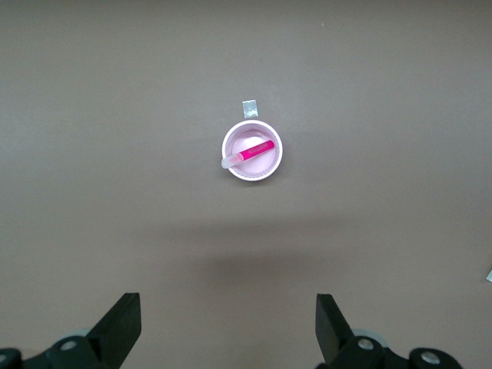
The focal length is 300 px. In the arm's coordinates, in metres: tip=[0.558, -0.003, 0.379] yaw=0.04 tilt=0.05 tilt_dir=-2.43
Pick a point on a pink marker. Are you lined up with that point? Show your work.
Pink marker: at (238, 157)
Where the gripper would land: (251, 196)
Gap right in the picture ≈ -0.015 m
Gap up in the picture ≈ 0.074 m
Picture right, in the arm's axes = (cos(yaw), sin(yaw)) = (cos(0.04), sin(0.04)) = (0.999, 0.040)
Picture up, in the arm's axes = (-sin(yaw), cos(yaw)) = (-0.040, 0.999)
Move = gap right * picture right + gap up * picture up = -0.015 * (0.999, 0.040) + 0.074 * (-0.040, 0.999) = (-0.018, 0.073) m
New position = tip + move = (0.558, -0.003) + (-0.018, 0.073) = (0.540, 0.070) m
Length of the move = sqrt((-0.018)^2 + 0.073^2) = 0.075 m
Lined up (within 0.02 m)? 0.075 >= 0.02, so no
